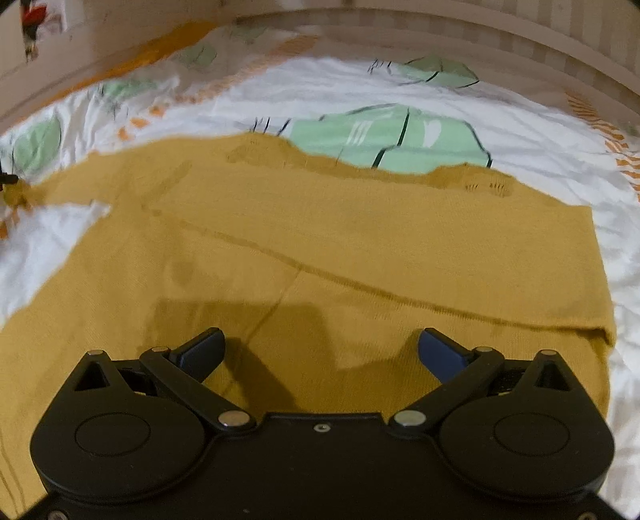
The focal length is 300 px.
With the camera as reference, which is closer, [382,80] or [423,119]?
[423,119]

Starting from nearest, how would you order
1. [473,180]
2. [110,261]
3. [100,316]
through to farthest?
[100,316] < [110,261] < [473,180]

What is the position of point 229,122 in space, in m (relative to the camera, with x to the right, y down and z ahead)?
(-0.126, -0.189, 0.354)

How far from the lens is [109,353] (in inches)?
5.21

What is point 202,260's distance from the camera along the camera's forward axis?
183 mm

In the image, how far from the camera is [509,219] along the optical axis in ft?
0.613

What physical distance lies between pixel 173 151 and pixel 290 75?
385mm

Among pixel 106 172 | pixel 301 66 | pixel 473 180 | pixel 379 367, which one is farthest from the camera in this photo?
pixel 301 66

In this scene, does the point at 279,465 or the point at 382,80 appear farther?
the point at 382,80

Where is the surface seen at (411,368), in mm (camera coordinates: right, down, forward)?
(40, 48, 127)

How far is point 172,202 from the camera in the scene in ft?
0.744

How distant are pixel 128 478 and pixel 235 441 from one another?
0.077 ft

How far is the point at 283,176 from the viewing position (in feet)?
0.819

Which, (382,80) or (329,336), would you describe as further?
(382,80)

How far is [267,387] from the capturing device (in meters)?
0.125

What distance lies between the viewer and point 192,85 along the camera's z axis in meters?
0.555

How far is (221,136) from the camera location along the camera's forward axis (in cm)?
32.0

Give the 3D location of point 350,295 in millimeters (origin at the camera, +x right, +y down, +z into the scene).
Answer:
(14, 17, 159)

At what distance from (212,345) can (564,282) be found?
0.197 meters

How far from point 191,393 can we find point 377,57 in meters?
0.828

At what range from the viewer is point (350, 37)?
78.7 cm

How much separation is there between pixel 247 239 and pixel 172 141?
23.2 cm

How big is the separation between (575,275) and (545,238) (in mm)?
37
